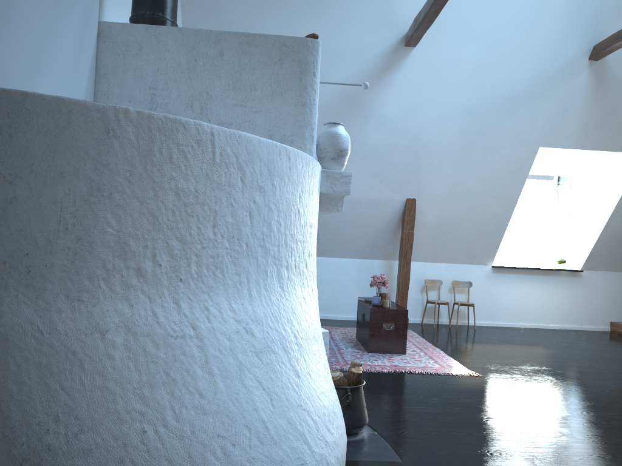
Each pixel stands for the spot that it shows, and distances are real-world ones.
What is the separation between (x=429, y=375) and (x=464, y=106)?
3470 millimetres

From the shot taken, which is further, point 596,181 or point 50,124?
point 596,181

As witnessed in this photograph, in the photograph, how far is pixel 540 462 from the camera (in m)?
3.08

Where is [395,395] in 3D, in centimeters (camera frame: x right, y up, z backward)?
(67, -129, -427)

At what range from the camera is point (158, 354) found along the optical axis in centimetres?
168

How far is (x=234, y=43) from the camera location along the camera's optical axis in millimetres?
2908

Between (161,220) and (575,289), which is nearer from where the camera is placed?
(161,220)

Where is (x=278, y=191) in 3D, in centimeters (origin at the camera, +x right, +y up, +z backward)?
(-13, 17, -221)

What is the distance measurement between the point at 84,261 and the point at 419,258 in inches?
280

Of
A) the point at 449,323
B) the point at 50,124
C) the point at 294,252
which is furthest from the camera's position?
the point at 449,323

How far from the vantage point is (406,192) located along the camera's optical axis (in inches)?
297

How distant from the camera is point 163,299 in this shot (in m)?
1.77

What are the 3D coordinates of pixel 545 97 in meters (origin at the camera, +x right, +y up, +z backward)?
(2.89, 1.67, -6.65)

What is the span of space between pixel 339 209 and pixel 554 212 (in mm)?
23398

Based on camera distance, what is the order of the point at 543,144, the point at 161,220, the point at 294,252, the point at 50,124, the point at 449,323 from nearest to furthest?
the point at 50,124, the point at 161,220, the point at 294,252, the point at 543,144, the point at 449,323

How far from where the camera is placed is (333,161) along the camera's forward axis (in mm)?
3037

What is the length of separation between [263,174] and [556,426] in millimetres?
2933

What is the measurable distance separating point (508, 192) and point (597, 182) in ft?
5.72

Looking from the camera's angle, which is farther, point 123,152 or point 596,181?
point 596,181

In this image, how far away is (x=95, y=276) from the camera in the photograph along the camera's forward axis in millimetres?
1659

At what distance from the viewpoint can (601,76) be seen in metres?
6.48

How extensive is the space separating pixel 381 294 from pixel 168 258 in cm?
470

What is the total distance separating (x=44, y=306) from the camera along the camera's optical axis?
1578 mm
